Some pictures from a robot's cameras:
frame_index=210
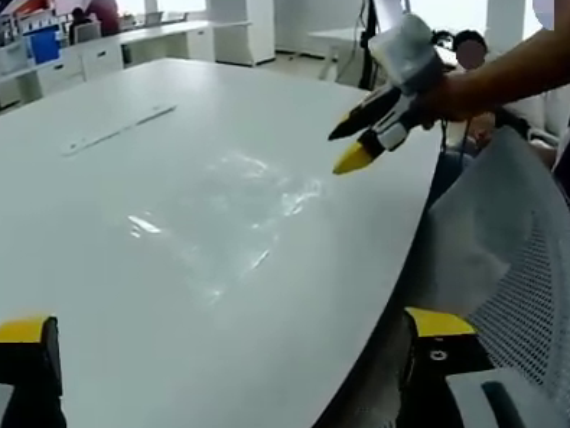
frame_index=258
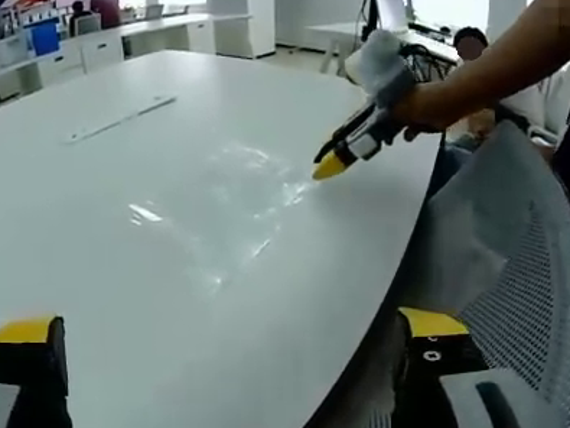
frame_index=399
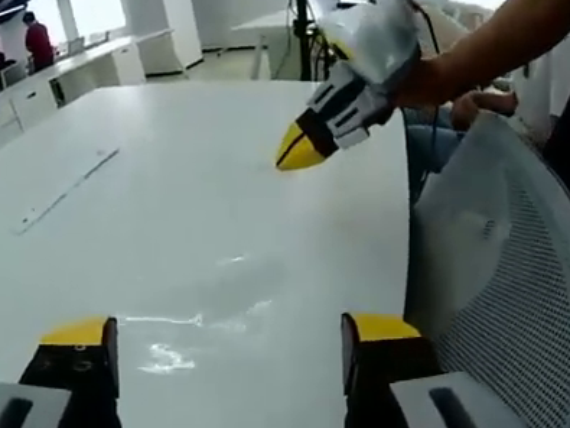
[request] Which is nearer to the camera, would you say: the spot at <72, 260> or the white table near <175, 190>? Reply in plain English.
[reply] The spot at <72, 260> sits closer.
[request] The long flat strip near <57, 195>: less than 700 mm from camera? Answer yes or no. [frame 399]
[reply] yes
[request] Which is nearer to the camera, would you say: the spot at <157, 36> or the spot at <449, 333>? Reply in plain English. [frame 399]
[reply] The nearer one is the spot at <449, 333>.
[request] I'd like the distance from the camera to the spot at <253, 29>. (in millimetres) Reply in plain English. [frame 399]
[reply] Estimated at 2051 mm.
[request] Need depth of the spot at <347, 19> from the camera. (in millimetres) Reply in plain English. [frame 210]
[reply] Its depth is about 4107 mm.
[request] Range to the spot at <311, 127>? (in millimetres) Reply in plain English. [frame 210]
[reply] Depth: 604 mm.
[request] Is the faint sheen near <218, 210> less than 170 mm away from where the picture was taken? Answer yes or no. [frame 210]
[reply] no
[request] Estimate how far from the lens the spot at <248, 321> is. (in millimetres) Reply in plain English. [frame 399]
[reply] 295 mm or so.
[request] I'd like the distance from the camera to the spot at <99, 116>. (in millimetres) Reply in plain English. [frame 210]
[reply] Close to 643 mm.
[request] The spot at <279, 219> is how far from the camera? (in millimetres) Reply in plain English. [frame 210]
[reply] Around 382 mm.
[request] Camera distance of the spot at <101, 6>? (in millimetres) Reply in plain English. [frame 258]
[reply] The camera is 2964 mm from the spot at <101, 6>.
